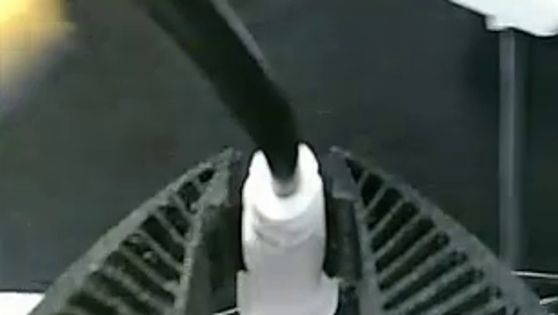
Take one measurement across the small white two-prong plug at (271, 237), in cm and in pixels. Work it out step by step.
Actual size ≈ 1.3 cm
Opposite edges: (240, 237), (326, 237)
Size in pixels = 326 - 240 = 86 px
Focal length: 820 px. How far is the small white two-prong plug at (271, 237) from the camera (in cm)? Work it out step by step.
Distance = focal length · actual size / size in pixels = 820 · 1.3 / 86 = 12.4 cm
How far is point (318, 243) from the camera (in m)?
0.123
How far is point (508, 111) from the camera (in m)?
0.211
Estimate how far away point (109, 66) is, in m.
0.226
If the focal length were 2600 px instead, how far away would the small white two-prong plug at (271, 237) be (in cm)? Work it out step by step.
Distance = focal length · actual size / size in pixels = 2600 · 1.3 / 86 = 39.3 cm
